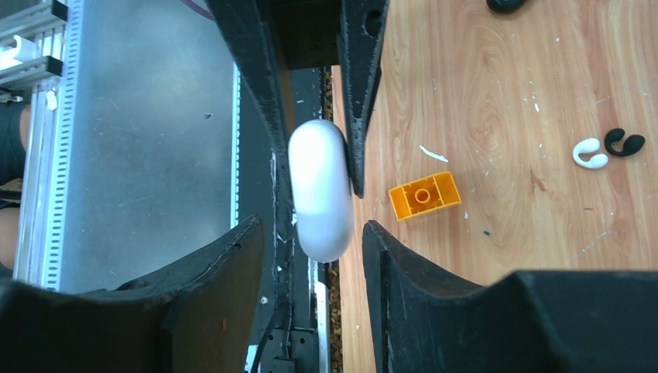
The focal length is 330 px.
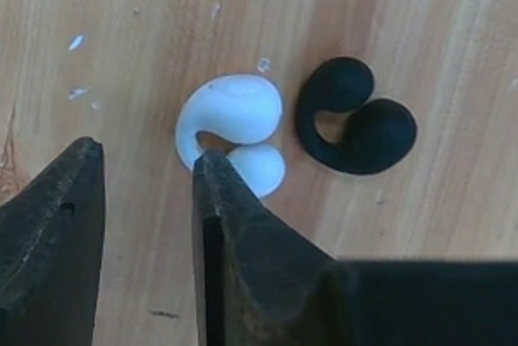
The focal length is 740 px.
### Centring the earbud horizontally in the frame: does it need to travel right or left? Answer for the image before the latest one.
left

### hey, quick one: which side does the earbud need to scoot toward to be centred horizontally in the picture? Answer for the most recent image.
left

